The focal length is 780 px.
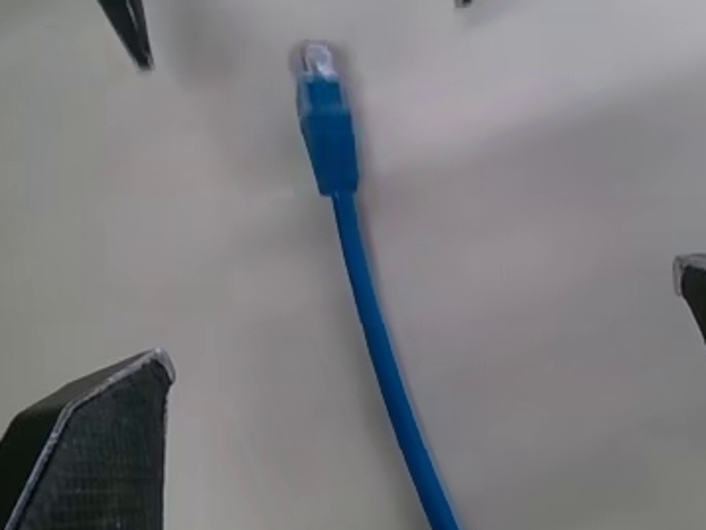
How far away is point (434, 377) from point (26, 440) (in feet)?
0.348

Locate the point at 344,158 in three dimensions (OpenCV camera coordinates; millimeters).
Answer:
(-2, -25, 184)

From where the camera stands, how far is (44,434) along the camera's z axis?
0.073 metres

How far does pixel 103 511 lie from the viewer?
7.8 cm

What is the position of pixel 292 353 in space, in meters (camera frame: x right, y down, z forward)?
(-0.013, 0.020, 0.174)

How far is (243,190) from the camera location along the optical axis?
0.193 meters

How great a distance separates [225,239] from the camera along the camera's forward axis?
0.619 feet

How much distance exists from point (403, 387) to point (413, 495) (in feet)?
0.075

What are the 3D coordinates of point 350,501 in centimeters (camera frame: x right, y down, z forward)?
(-0.1, 4.8, 15.7)

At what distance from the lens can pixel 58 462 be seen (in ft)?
0.236

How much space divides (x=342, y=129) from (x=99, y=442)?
0.386 ft

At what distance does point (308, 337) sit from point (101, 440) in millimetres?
95

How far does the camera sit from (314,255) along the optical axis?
0.601 ft

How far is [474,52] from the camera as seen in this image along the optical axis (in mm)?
197

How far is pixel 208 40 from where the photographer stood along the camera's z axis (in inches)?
8.25

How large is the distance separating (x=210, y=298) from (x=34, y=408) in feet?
0.346

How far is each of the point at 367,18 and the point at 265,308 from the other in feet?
0.270

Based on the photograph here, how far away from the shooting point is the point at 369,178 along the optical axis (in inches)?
7.47
